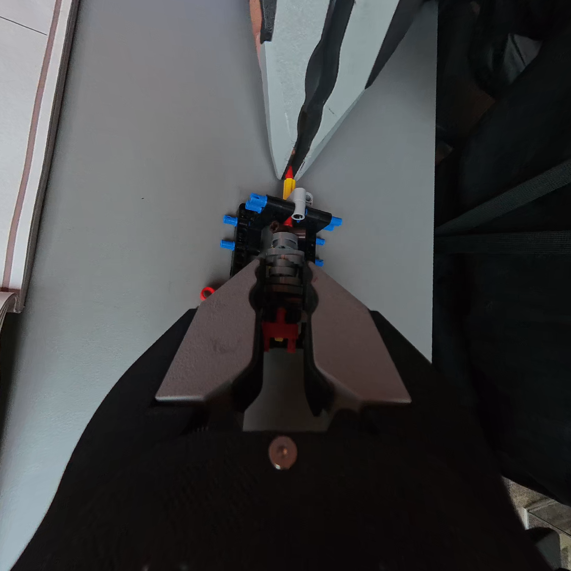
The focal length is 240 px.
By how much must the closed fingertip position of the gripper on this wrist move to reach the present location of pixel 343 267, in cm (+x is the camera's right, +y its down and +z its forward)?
(4.6, 0.1, 3.5)

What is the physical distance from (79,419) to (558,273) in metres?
0.299

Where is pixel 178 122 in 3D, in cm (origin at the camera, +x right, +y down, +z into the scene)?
(-6.7, -10.1, 14.9)

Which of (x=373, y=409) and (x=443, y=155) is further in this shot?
(x=443, y=155)

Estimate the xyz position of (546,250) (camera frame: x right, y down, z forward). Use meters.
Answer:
(0.187, -0.025, 0.172)

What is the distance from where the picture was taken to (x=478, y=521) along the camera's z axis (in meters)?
0.041

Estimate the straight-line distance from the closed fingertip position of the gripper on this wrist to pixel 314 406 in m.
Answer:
0.097

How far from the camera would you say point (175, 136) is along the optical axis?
14.7 cm

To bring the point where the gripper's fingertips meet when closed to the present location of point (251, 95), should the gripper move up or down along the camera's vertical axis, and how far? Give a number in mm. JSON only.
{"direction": "up", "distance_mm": 121}

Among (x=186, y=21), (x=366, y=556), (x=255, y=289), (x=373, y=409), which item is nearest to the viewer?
(x=366, y=556)

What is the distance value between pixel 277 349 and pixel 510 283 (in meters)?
0.189

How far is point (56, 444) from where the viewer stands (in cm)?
11.0

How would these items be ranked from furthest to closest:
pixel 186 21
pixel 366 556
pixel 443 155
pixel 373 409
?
pixel 443 155 > pixel 186 21 > pixel 373 409 > pixel 366 556

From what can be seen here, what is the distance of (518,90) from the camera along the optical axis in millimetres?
207

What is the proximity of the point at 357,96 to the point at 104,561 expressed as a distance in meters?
0.195

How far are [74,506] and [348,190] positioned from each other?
0.706 ft

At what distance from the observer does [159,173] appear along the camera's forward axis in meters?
0.141

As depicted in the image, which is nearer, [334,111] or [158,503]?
[158,503]

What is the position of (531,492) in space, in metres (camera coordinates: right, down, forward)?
(1.434, 1.206, 1.399)

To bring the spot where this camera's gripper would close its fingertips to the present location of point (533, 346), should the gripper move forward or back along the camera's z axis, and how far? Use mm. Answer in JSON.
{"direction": "forward", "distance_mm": 19}

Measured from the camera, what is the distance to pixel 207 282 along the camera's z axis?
0.145 meters

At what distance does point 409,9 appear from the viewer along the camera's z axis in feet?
0.403

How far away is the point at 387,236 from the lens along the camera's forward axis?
21.0cm

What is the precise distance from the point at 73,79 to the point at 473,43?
393 mm

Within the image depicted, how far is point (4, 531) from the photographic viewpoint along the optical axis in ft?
0.329

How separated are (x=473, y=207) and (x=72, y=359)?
315 mm

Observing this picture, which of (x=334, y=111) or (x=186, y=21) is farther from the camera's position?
(x=186, y=21)
